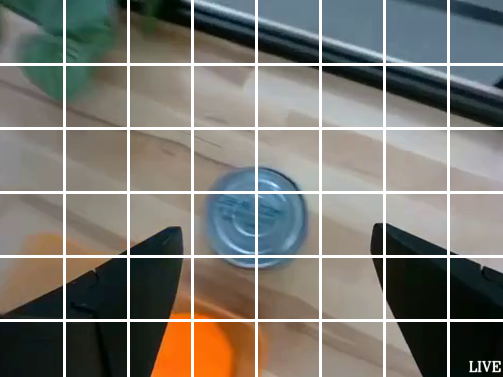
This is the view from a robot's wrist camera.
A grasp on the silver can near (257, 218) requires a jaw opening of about 3.1 inches.
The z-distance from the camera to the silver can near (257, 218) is 10.5 inches.
